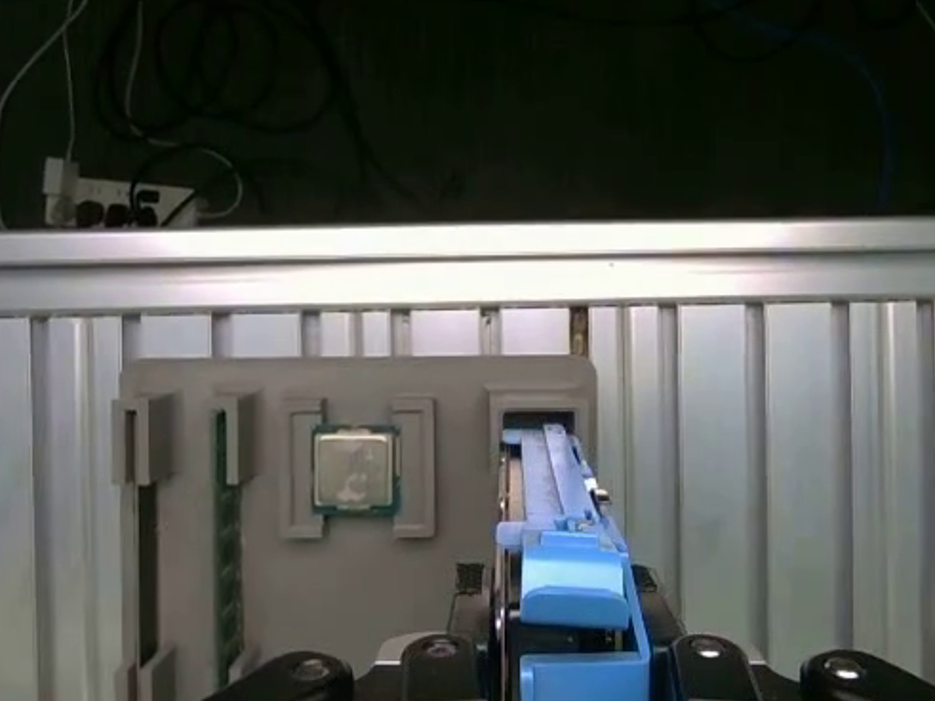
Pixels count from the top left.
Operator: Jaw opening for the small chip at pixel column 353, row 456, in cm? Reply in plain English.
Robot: The small chip at pixel column 353, row 456 measures 3 cm across.
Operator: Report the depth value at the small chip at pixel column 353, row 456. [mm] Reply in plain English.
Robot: The small chip at pixel column 353, row 456 sits 315 mm from the camera.
